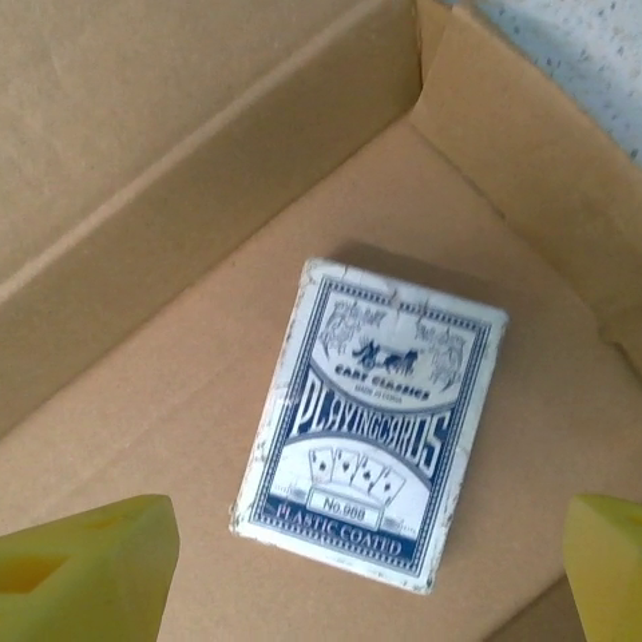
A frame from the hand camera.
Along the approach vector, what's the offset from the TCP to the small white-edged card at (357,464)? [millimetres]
57
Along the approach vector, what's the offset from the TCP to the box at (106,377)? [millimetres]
92
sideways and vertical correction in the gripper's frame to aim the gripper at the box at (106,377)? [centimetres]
9.4 to the left; 2.8 down
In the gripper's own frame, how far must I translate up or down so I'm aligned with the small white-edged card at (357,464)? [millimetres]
37 down
